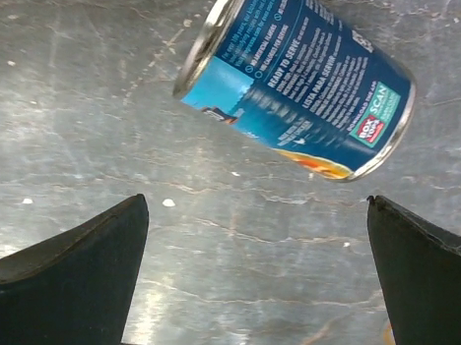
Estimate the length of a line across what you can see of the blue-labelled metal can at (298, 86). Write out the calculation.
Actual size ~ 7.5 cm
Opposite edges: (267, 145), (337, 16)
Size in the image = sqrt((337 - 267)**2 + (145 - 16)**2) = 147 px
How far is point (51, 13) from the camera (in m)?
0.225
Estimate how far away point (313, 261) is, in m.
0.339
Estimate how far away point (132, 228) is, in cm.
13.0
